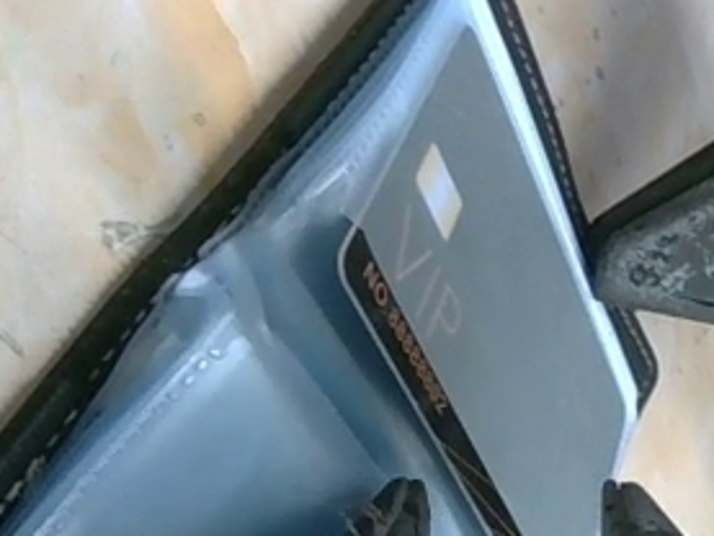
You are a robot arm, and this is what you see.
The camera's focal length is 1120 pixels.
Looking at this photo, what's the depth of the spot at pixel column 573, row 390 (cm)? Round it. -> 19
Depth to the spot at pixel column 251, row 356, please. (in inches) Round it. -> 5
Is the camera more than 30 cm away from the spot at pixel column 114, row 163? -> No
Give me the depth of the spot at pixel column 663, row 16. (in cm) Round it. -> 25
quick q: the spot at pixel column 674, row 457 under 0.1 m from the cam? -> No
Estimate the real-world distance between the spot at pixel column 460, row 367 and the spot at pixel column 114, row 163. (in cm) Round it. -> 5
